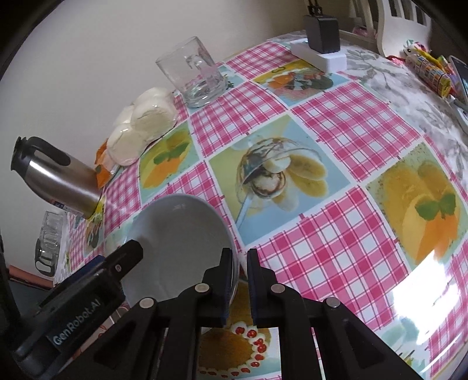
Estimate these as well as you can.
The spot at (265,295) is 0.071 m above the table.
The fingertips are 0.029 m off the table.
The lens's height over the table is 0.153 m.
